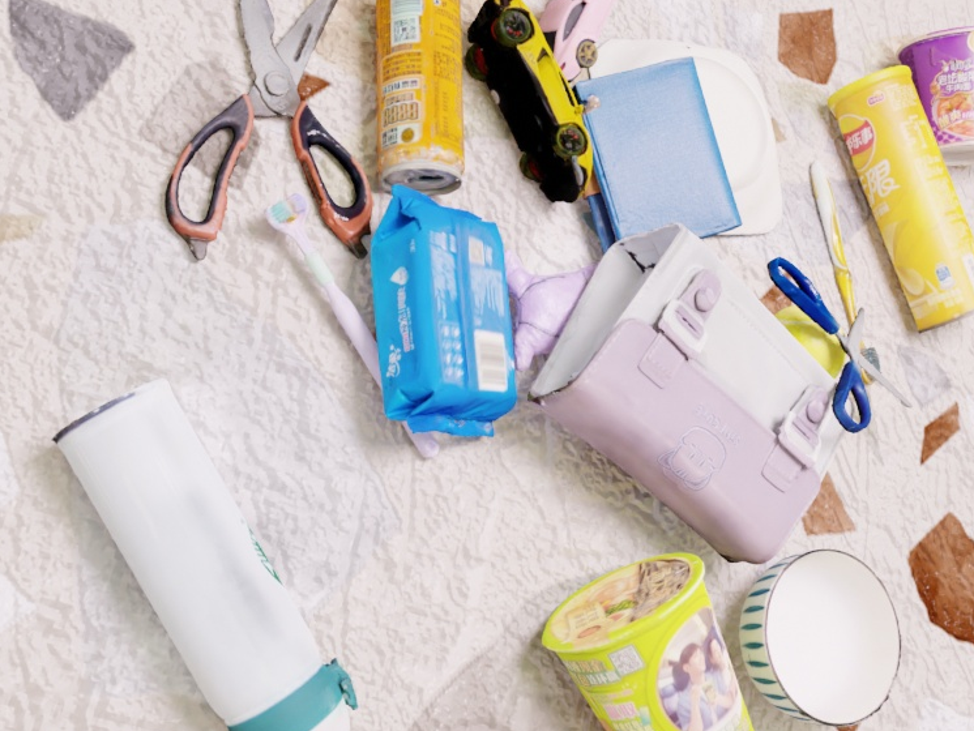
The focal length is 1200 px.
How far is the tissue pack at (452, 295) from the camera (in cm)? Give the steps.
Opposite edges: (407, 186), (425, 433)
Real size across the line of sight ≈ 15.8 cm
Size in pixels = √((425 - 407)² + (433 - 186)²) = 248 px
Distance = focal length · real size / size in pixels = 1200 · 15.8 / 248 = 76.5 cm
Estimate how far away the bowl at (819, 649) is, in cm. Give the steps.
Opposite edges: (824, 549), (825, 725)
Real size across the line of sight ≈ 12.3 cm
Size in pixels = √((825 - 824)² + (725 - 549)²) = 176 px
Distance = focal length · real size / size in pixels = 1200 · 12.3 / 176 = 83.9 cm
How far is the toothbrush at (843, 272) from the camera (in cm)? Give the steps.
Opposite edges: (812, 163), (870, 380)
Real size across the line of sight ≈ 18.2 cm
Size in pixels = √((870 - 812)² + (380 - 163)²) = 225 px
Distance = focal length · real size / size in pixels = 1200 · 18.2 / 225 = 97.1 cm
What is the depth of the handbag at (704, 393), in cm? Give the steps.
Opposite edges: (577, 298), (818, 492)
Real size across the line of sight ≈ 20.6 cm
Size in pixels = √((818 - 577)² + (492 - 298)²) = 309 px
Distance = focal length · real size / size in pixels = 1200 · 20.6 / 309 = 80.0 cm
